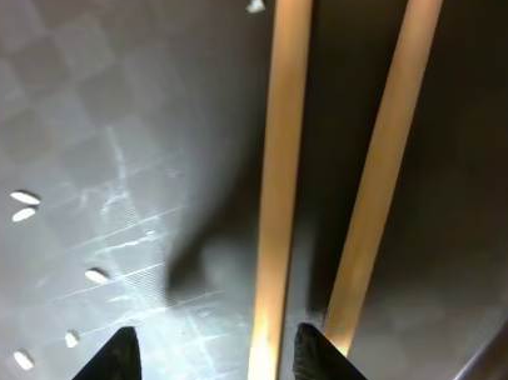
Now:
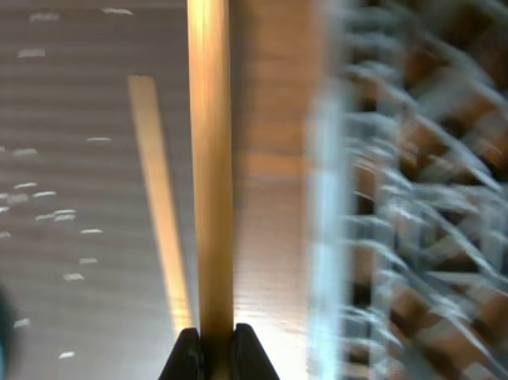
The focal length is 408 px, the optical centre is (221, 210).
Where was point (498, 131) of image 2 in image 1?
out of view
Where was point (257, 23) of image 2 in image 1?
out of view
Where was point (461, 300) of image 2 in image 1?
out of view
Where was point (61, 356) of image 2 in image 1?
out of view
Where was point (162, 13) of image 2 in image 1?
out of view
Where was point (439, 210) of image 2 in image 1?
out of view
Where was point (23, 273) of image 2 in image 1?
out of view
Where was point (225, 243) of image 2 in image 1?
moved
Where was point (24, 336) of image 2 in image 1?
out of view
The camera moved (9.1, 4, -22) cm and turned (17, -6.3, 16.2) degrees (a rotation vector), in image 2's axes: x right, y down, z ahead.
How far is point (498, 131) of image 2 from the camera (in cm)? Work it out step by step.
Same point in image 1: out of view, so can't triangulate
Estimated depth ≈ 25.5 cm
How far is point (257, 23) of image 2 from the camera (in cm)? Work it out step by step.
Same point in image 1: out of view, so can't triangulate
Estimated depth ≈ 29.0 cm
